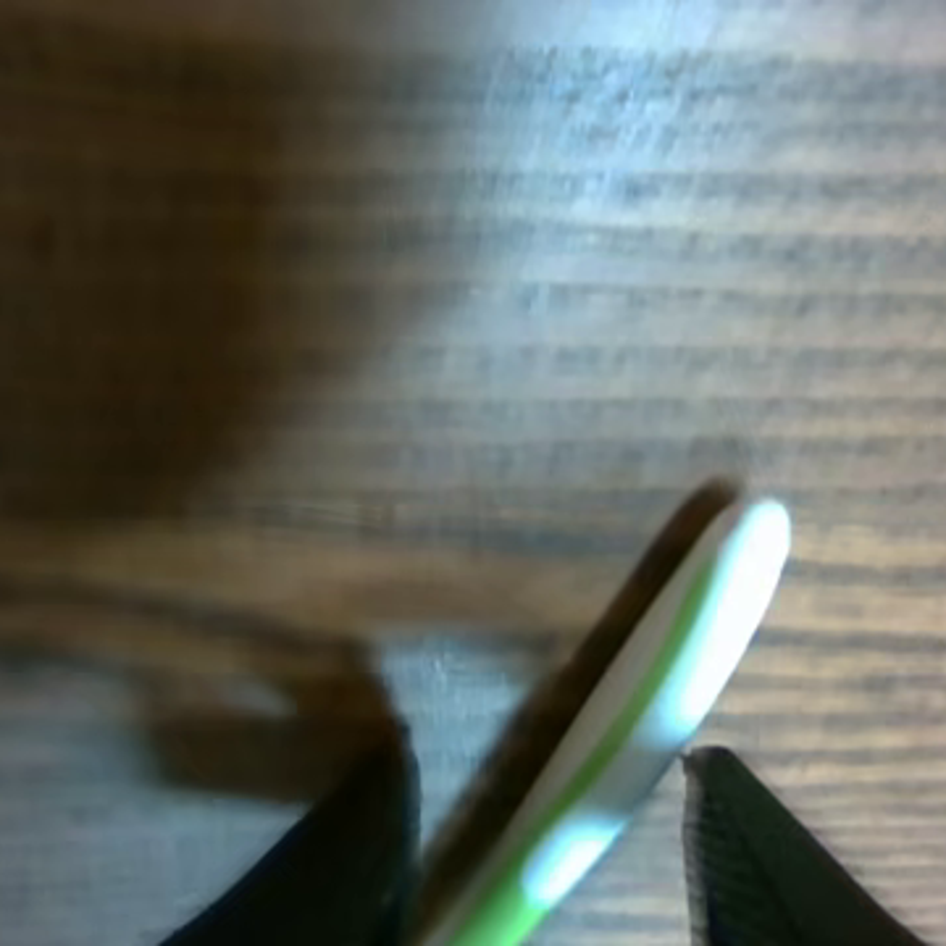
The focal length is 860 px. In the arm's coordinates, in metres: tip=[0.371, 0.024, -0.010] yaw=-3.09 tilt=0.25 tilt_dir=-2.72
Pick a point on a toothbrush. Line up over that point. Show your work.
Toothbrush: pixel (645, 710)
Going straight down, the gripper lands at: (541, 768)
Error right in the image ≈ 0.011 m
Error up in the image ≈ 0.008 m
Image right, in the arm's axes = (cos(yaw), sin(yaw)) = (cos(-3.09), sin(-3.09)) = (-0.999, -0.052)
Image up, in the arm's axes = (-sin(yaw), cos(yaw)) = (0.052, -0.999)
Move = error right · image right + error up · image up = 0.011 · (-0.999, -0.052) + 0.008 · (0.052, -0.999) = (-0.011, -0.009) m
Target = tip + move = (0.371, 0.024) + (-0.011, -0.009) = (0.360, 0.015) m
Length of the move = √((-0.011)² + (-0.009)²) = 0.014 m
Lined up to begin with (within 0.02 m)? 0.014 < 0.02, so yes
